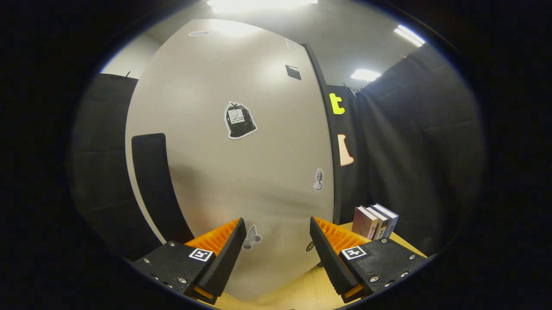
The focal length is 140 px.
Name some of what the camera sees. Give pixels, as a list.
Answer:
- pale cabinet door (224, 155)
- dark vertical handle (153, 185)
- wooden tabletop (302, 292)

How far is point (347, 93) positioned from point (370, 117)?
0.54 meters

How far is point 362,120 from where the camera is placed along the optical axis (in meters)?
1.19

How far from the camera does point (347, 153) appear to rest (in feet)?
3.90

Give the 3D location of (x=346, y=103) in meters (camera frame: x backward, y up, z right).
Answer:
(-1.317, 0.730, 0.733)

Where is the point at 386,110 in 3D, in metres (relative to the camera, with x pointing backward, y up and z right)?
(-0.831, 0.463, 0.863)

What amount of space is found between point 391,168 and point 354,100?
3.115 feet

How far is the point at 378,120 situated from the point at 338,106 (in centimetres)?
50.6

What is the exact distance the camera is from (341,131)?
124.0 centimetres

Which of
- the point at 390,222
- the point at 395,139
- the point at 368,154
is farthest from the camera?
the point at 368,154

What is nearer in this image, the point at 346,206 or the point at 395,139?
the point at 395,139

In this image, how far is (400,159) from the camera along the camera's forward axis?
74.0 centimetres

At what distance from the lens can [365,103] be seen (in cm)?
110.7

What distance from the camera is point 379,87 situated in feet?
2.72

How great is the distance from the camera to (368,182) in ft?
3.54

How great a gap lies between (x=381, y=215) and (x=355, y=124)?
3.743 ft

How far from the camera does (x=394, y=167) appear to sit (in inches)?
31.71

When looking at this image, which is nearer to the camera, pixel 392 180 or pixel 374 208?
pixel 374 208
